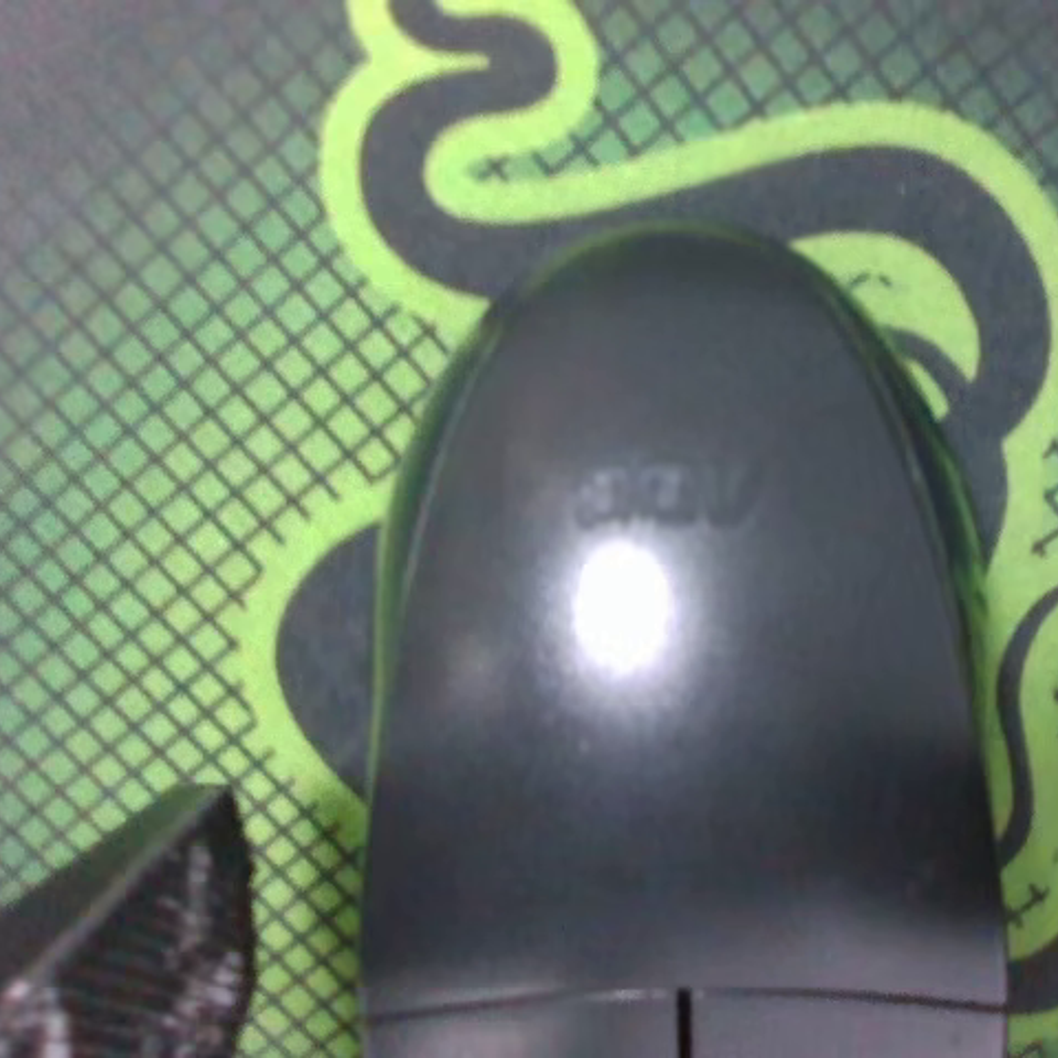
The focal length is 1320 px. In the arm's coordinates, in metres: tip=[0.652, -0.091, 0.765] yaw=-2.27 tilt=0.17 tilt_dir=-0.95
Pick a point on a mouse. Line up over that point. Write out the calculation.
Mouse: at (677, 662)
Spot straight below the gripper: (736, 878)
Gap right in the picture ≈ -0.006 m
Gap up in the picture ≈ 0.024 m
Picture right, in the arm's axes = (cos(yaw), sin(yaw)) = (cos(-2.27), sin(-2.27)) = (-0.644, -0.765)
Picture up, in the arm's axes = (-sin(yaw), cos(yaw)) = (0.765, -0.644)
Move = gap right × picture right + gap up × picture up = -0.006 × (-0.644, -0.765) + 0.024 × (0.765, -0.644) = (0.022, -0.011) m
Goal = tip + move = (0.652, -0.091) + (0.022, -0.011) = (0.674, -0.102) m
Distance to move = √(0.022² + (-0.011)²) = 0.025 m
Lined up to begin with (within 0.02 m)? 0.025 ≥ 0.02, so no
